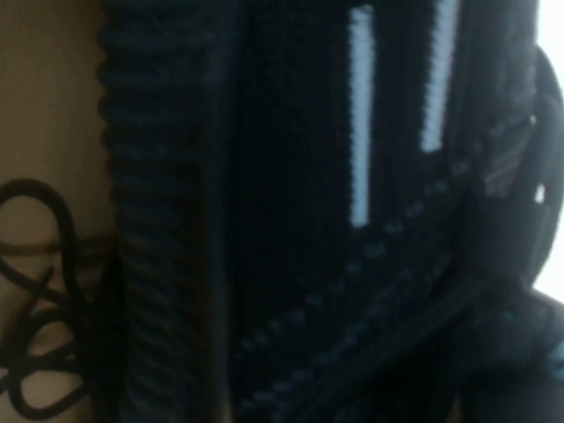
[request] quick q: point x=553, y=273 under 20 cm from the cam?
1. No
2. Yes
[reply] 1.
